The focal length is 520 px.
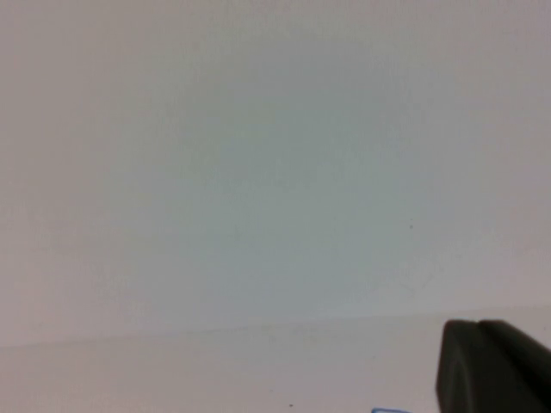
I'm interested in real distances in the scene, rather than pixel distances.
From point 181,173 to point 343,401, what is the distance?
0.866 ft

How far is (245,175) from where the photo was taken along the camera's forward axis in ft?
1.725

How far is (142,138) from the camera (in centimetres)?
51.3

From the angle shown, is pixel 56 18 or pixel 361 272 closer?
pixel 56 18

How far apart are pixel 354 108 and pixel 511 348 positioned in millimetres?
427

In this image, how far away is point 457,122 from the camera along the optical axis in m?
0.509

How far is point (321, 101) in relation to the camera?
501 millimetres

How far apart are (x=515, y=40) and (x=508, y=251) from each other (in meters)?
0.216

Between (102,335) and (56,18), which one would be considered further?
(102,335)

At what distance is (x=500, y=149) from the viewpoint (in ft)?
1.702

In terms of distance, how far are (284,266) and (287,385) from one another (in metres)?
0.128

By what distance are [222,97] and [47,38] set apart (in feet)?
0.537

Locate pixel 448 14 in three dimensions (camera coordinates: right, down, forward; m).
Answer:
(0.163, -0.180, 0.476)

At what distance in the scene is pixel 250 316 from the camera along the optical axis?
584mm

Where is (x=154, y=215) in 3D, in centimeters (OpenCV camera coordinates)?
(-11.9, 0.3, 54.2)

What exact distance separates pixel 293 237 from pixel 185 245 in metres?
0.115

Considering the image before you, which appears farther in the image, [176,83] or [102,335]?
[102,335]

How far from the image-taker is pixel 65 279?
0.563 m

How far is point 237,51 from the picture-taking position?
0.481m

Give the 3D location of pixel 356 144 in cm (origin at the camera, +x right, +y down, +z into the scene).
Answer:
(8.7, -6.8, 51.5)

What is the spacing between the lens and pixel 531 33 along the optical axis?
1.586 feet
